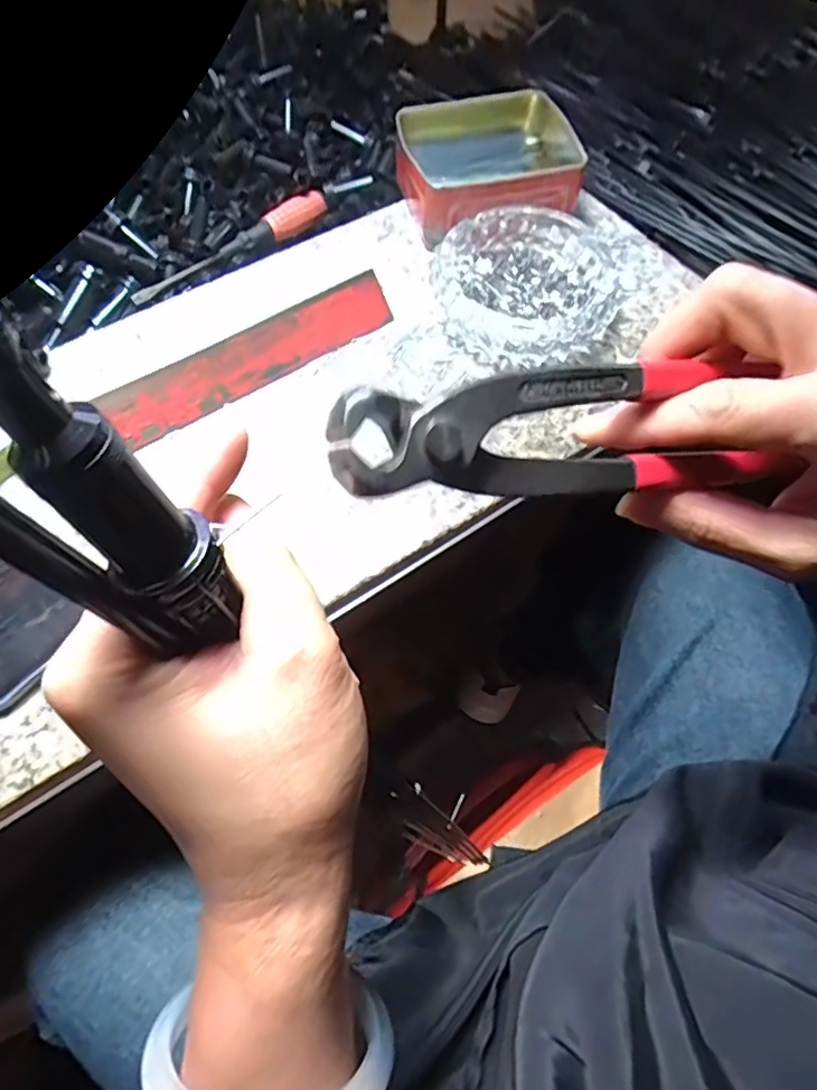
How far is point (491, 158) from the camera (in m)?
0.442
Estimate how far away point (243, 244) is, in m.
0.445
